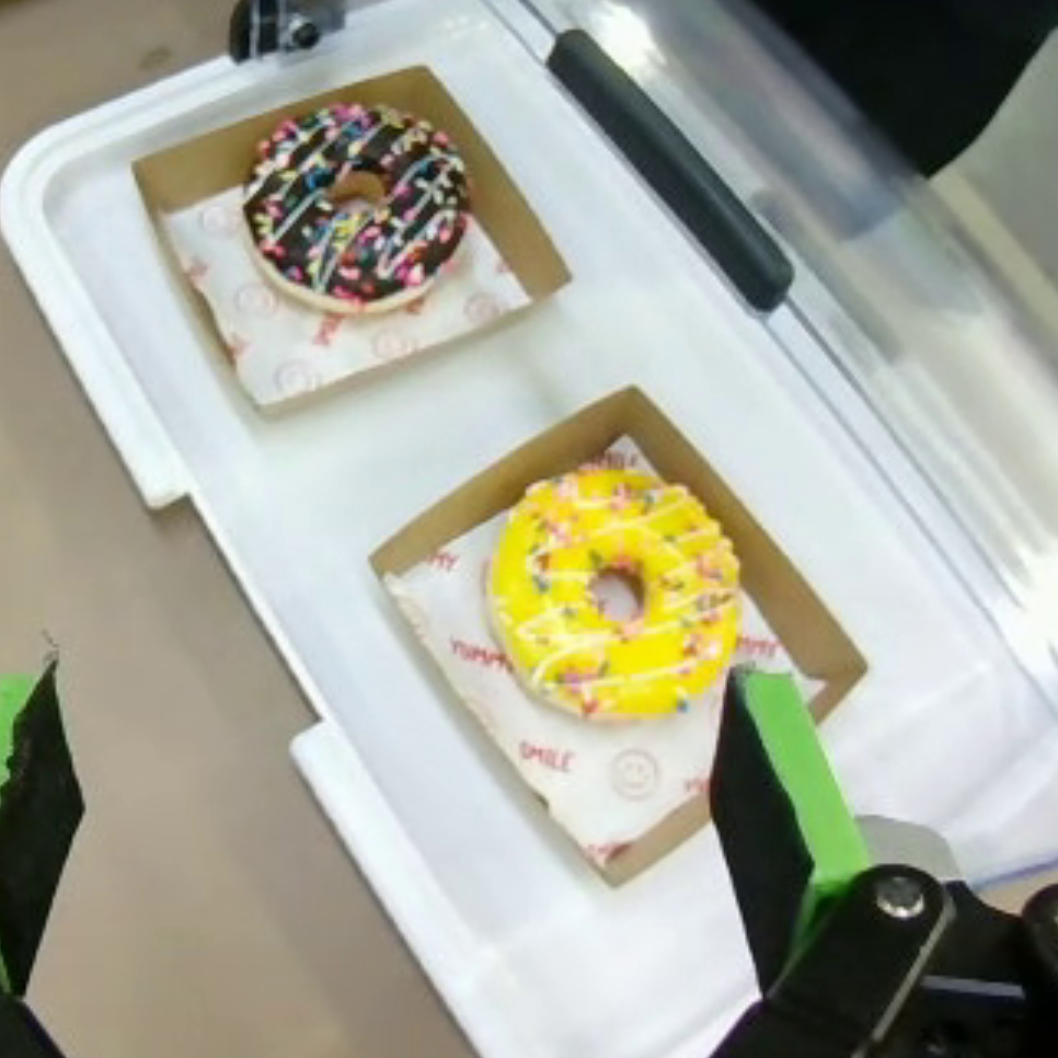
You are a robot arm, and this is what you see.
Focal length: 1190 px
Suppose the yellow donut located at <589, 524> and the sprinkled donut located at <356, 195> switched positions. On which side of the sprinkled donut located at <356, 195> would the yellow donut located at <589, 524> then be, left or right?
left
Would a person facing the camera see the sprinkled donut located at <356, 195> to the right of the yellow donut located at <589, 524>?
yes
